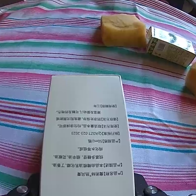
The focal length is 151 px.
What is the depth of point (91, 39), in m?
0.195
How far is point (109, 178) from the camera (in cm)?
7.4
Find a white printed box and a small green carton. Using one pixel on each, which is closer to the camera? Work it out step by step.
White printed box: pixel (87, 153), depth ≈ 8.0 cm
Small green carton: pixel (170, 48), depth ≈ 16.2 cm
Depths: 8.0 < 16.2
Closer: white printed box
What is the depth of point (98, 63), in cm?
17.4
